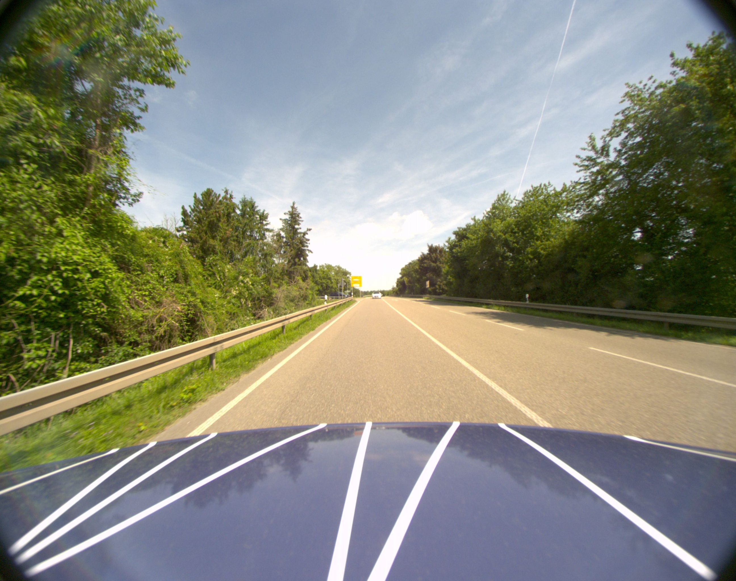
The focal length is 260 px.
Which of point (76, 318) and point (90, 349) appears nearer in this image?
point (76, 318)

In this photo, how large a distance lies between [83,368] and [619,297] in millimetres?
18973

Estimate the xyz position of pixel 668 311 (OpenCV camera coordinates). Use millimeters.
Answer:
(12337, 742, 10674)

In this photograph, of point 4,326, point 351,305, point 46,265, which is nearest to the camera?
point 46,265

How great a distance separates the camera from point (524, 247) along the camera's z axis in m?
22.3

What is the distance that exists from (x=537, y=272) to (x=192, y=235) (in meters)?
24.7

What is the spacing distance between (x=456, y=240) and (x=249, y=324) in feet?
87.3

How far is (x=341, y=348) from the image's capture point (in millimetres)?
7630

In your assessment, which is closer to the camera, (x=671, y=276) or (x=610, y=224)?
(x=671, y=276)

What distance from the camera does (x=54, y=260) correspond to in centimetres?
455

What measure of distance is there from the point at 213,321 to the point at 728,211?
1989 cm

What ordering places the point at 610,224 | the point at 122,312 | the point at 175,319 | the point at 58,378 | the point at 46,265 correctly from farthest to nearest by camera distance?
1. the point at 610,224
2. the point at 175,319
3. the point at 122,312
4. the point at 58,378
5. the point at 46,265

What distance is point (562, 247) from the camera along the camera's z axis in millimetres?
18010

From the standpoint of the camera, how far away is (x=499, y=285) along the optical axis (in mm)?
24301

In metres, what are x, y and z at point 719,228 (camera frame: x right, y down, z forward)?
(12.70, -2.36, 9.37)

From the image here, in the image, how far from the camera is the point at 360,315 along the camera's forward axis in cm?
1693

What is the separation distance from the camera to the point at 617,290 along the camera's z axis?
13249 mm

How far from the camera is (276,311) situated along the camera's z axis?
21933 millimetres

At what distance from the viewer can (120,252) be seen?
23.9 ft

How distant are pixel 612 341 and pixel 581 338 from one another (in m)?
0.78

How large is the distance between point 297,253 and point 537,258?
75.0 ft

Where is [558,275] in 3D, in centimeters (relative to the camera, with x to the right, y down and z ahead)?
(1336, -127, 1829)

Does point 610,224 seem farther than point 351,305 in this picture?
No
